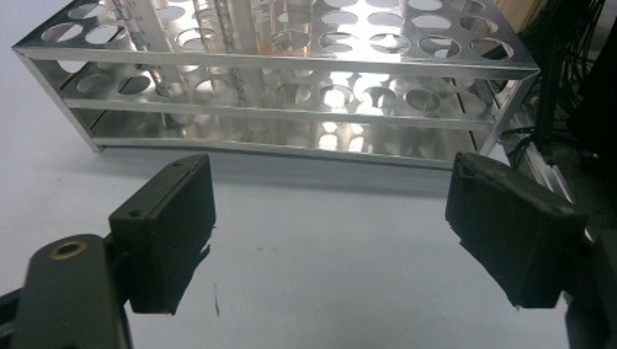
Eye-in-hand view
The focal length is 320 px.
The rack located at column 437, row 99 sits 0.152 m from the camera.
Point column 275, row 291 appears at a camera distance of 0.146 m.
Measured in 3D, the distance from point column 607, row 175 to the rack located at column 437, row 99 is 1.346 m.
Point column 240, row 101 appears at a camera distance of 0.164 m.
